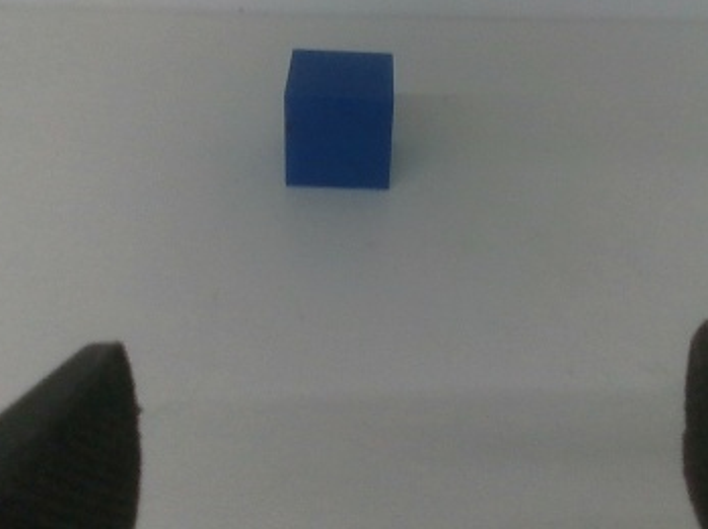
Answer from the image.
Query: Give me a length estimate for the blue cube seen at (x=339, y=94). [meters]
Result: I'd put the blue cube seen at (x=339, y=94) at 0.066 meters.
